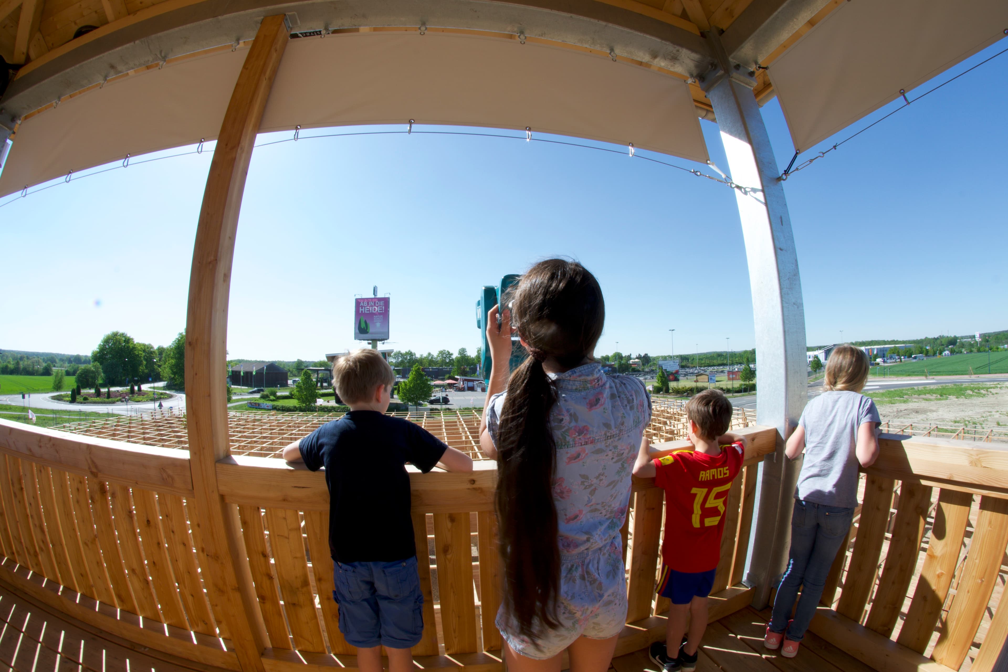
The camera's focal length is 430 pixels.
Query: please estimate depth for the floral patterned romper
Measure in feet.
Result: The camera is separated from the floral patterned romper by 3.2 feet.
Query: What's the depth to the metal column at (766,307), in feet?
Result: The metal column at (766,307) sits 6.4 feet from the camera.
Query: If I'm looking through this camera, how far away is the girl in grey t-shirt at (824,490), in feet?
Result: From the viewpoint of this photo, the girl in grey t-shirt at (824,490) is 5.3 feet away.
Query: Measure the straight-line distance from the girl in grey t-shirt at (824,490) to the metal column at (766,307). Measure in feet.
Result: In the real scene, the girl in grey t-shirt at (824,490) and the metal column at (766,307) are separated by 2.6 feet, point to point.
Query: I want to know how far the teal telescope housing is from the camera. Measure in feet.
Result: The teal telescope housing appears at a camera distance of 4.6 feet.
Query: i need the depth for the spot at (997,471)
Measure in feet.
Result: The spot at (997,471) sits 4.6 feet from the camera.
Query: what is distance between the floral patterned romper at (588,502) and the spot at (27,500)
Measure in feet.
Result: Measured in 3D, the distance from the floral patterned romper at (588,502) to the spot at (27,500) is 9.1 feet.
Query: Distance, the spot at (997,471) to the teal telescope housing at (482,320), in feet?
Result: The distance from the spot at (997,471) to the teal telescope housing at (482,320) is 5.8 feet.
